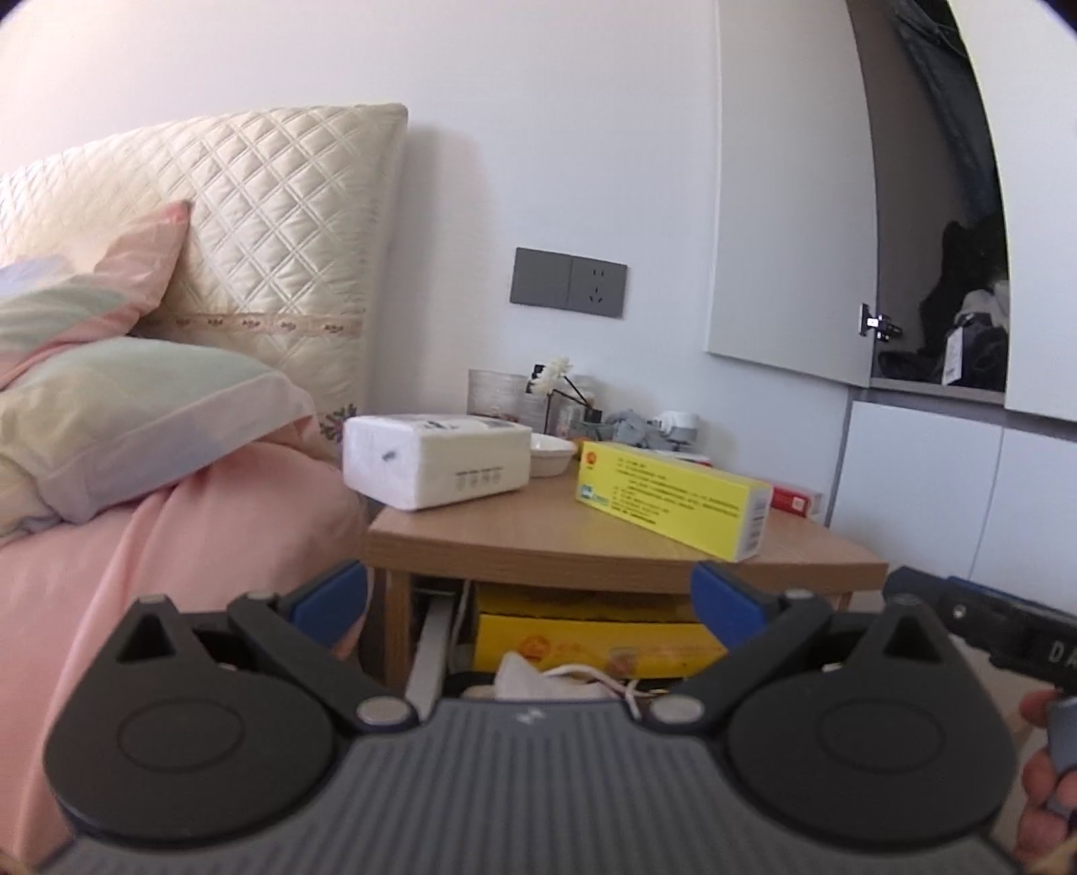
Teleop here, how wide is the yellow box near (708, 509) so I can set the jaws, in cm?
5.5 cm.
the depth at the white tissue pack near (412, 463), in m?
0.327 m.
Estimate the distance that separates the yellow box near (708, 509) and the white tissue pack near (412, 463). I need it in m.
0.202 m.
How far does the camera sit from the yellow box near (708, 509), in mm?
323 mm.
